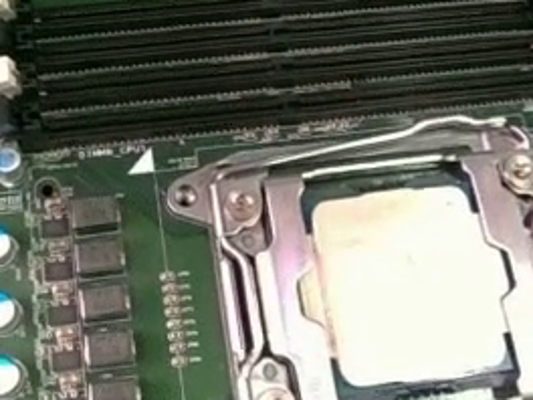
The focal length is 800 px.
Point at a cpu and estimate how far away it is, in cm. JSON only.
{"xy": [404, 277], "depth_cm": 18.2}
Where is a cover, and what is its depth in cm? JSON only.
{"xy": [253, 255], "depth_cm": 18.6}
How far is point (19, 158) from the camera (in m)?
0.184
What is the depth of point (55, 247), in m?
0.185
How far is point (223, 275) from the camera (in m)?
0.183
